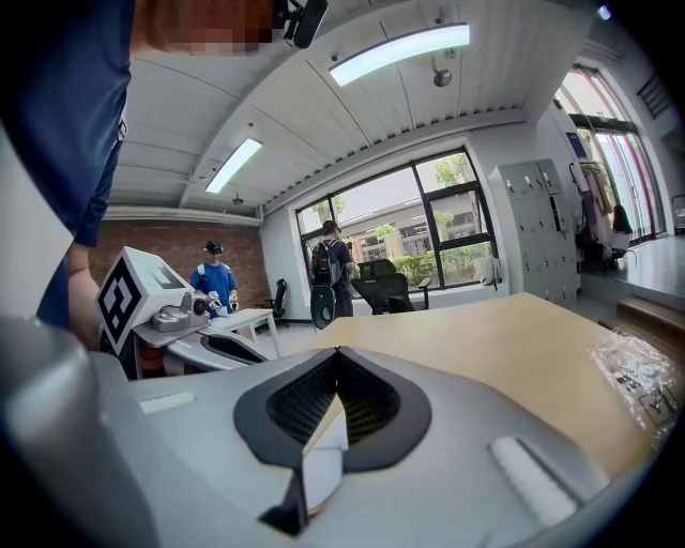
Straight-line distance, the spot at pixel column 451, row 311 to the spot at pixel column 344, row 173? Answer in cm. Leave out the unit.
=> 262.2
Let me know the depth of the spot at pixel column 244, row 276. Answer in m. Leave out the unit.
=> 3.242
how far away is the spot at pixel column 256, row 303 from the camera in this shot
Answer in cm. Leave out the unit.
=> 337.9
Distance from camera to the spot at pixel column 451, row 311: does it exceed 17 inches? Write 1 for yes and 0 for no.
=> 1
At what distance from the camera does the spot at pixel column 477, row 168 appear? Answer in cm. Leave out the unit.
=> 166.0
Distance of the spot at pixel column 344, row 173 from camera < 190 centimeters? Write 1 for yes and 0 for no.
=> 0
